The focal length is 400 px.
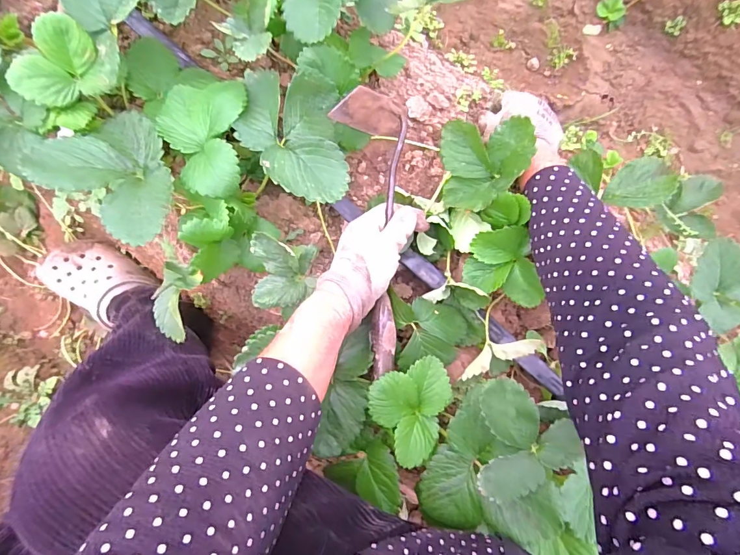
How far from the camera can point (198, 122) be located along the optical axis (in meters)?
0.40

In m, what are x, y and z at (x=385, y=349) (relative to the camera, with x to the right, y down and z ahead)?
(0.016, 0.077, 0.421)

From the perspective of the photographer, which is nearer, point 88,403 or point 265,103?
point 88,403

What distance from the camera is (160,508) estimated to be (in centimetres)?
22.4

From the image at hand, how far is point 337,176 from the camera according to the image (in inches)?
15.23

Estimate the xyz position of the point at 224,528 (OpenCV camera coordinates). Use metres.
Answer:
(-0.086, 0.148, 0.234)

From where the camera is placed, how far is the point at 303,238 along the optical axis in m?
0.49

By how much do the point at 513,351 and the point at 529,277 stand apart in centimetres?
8.4

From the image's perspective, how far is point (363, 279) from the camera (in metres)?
0.37

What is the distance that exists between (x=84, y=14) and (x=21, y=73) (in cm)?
8.2

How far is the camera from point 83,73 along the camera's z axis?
39.5cm

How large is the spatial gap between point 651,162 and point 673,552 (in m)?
0.38

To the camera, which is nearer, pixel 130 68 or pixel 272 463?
pixel 272 463

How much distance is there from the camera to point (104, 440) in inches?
10.94

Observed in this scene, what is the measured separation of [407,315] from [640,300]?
207 millimetres

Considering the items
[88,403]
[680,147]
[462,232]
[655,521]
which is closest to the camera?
[655,521]

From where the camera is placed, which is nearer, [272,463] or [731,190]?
[272,463]

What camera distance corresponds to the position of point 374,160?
0.50 meters

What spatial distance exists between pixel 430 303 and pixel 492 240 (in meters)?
0.10

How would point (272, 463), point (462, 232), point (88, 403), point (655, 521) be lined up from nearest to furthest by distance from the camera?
point (655, 521)
point (272, 463)
point (88, 403)
point (462, 232)

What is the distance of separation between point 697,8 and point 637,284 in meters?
0.58

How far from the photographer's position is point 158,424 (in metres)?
0.31

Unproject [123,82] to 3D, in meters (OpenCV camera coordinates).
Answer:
(-0.252, -0.198, 0.405)
